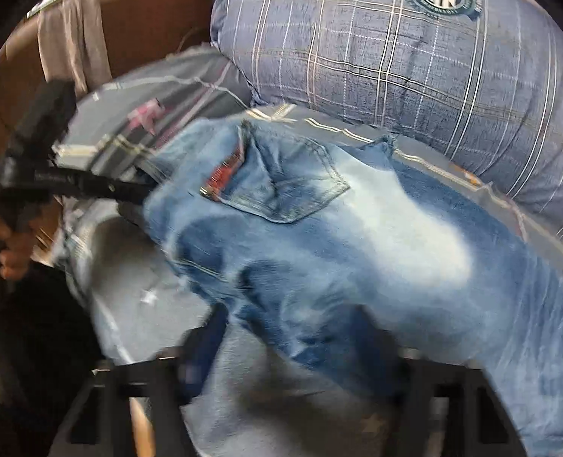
<question>Report the depth value at the jeans at (359, 243).</question>
<answer>17.1 cm</answer>
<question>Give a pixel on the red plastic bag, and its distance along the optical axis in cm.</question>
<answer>I don't see the red plastic bag anywhere in the frame.</answer>
<question>Checking: how far is the big blue plaid pillow at (396, 73) from my camera right now?</question>
<answer>29.8 cm</answer>
<question>Which would the camera see as farther away: the spot at pixel (153, 365) or the spot at pixel (348, 48)?</question>
<answer>the spot at pixel (348, 48)</answer>
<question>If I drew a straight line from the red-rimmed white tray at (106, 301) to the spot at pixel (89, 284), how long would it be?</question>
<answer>I don't see a red-rimmed white tray.</answer>
